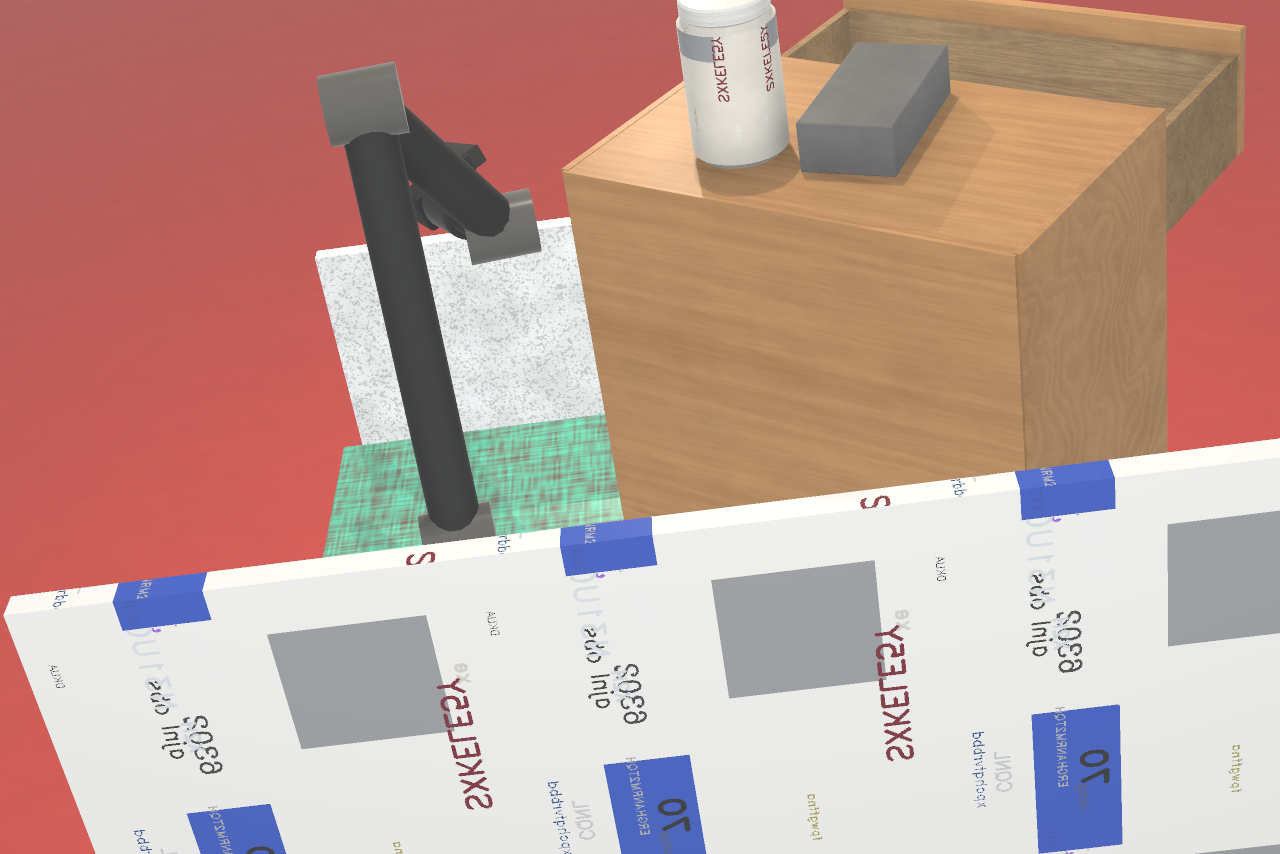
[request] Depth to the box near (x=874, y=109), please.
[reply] 5.3 feet
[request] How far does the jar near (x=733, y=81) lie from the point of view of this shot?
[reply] 5.3 feet
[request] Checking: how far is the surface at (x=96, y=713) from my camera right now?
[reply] 4.5 feet
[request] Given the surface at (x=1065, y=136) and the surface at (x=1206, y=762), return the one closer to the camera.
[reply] the surface at (x=1206, y=762)
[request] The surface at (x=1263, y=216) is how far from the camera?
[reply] 13.2 feet
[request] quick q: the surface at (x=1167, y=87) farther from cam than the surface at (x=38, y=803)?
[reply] no
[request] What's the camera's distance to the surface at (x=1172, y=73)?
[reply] 6.0 feet
